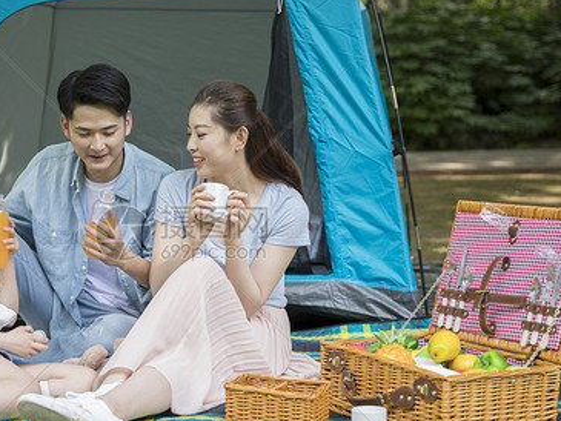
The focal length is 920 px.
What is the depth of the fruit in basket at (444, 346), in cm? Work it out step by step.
Opposite edges: (443, 329), (443, 363)
Real size ~ 9.4 cm
Size in pixels = 363 - 329 = 34 px
Depth = focal length * real size / size in pixels = 920 * 9.4 / 34 = 254.4 cm
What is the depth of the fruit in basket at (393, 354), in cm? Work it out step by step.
Opposite edges: (376, 351), (415, 362)
Real size ~ 11.1 cm
Size in pixels = sqrt((415 - 376)**2 + (362 - 351)**2) = 41 px
Depth = focal length * real size / size in pixels = 920 * 11.1 / 41 = 249.1 cm
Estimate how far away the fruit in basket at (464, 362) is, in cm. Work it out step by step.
Opposite edges: (449, 363), (474, 363)
Real size ~ 6.7 cm
Size in pixels = 474 - 449 = 25 px
Depth = focal length * real size / size in pixels = 920 * 6.7 / 25 = 246.6 cm
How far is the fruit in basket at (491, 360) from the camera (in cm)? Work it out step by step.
Opposite edges: (472, 367), (508, 363)
Real size ~ 9.3 cm
Size in pixels = sqrt((508 - 472)**2 + (367 - 363)**2) = 36 px
Depth = focal length * real size / size in pixels = 920 * 9.3 / 36 = 237.7 cm
